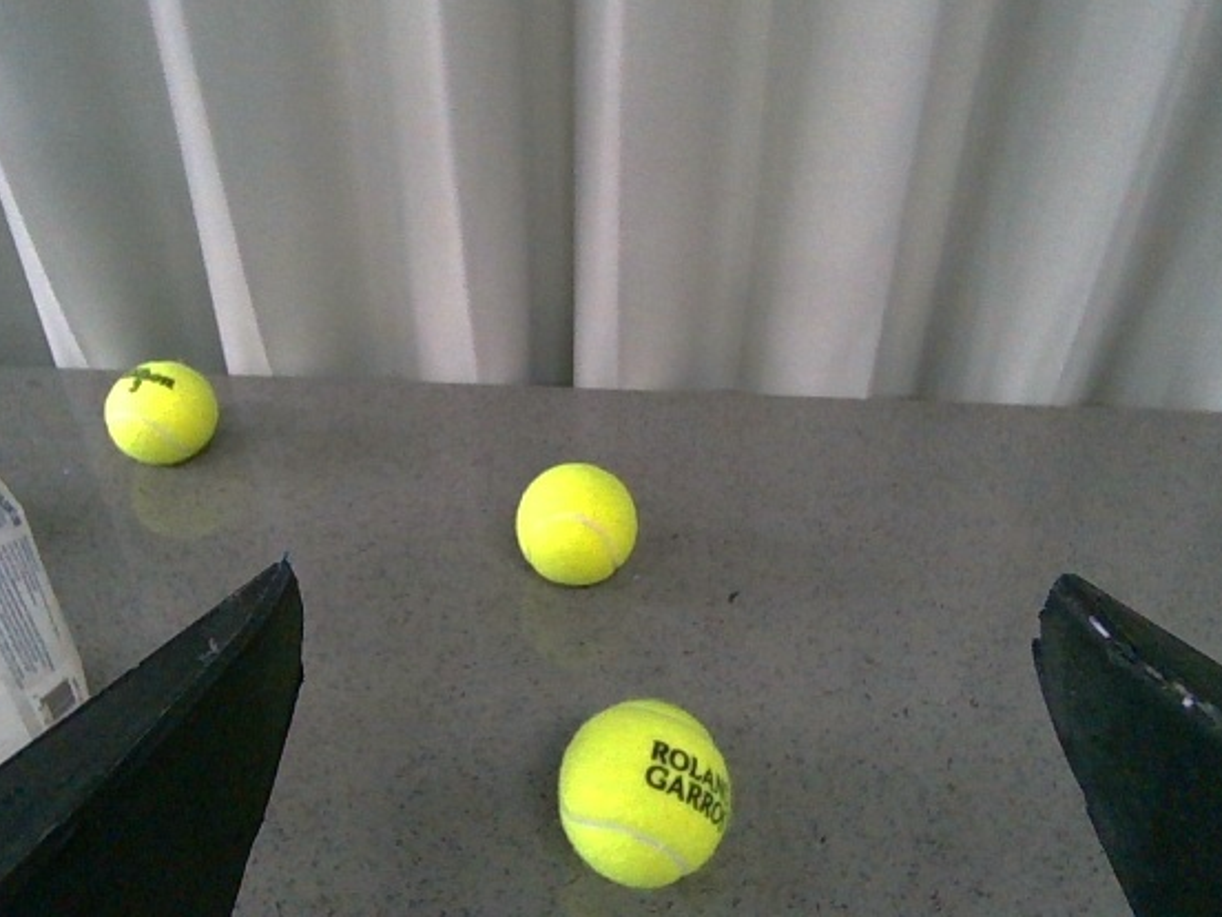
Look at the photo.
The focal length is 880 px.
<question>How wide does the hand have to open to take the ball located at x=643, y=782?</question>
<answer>0.065 metres.</answer>
